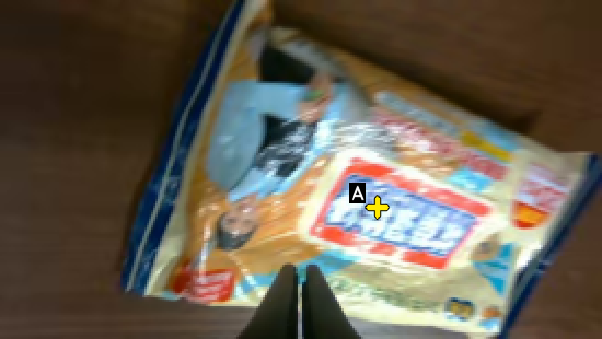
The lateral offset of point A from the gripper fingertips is 0.03 m to the right.
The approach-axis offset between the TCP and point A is 0.04 m.
